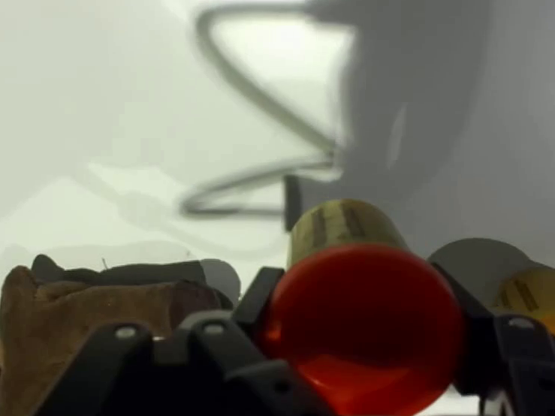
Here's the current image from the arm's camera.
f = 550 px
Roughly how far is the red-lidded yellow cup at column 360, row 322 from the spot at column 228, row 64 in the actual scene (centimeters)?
14.7
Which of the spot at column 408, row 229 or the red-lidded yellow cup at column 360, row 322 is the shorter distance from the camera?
red-lidded yellow cup at column 360, row 322
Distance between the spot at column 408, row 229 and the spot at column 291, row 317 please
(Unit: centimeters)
14.1
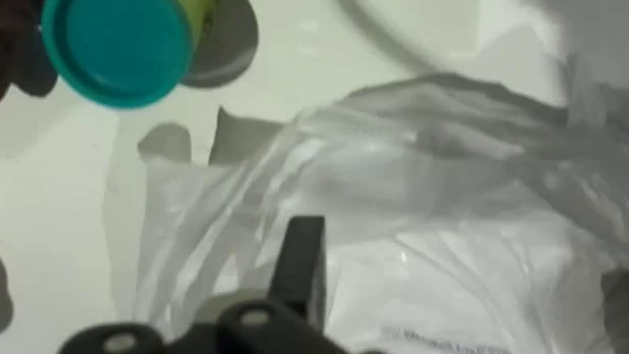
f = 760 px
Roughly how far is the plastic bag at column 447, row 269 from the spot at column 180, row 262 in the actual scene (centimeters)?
11.4
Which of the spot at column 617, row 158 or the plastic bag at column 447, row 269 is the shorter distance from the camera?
spot at column 617, row 158
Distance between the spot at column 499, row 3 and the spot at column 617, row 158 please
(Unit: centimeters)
7.4
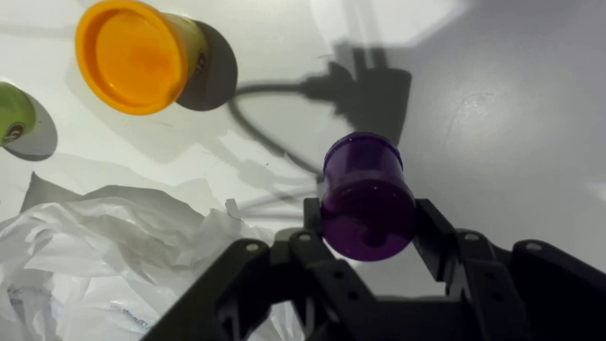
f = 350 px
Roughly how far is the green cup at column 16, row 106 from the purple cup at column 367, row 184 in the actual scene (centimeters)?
23.2
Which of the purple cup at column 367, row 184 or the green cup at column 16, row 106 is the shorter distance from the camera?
purple cup
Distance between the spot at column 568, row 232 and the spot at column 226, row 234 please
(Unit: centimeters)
23.4
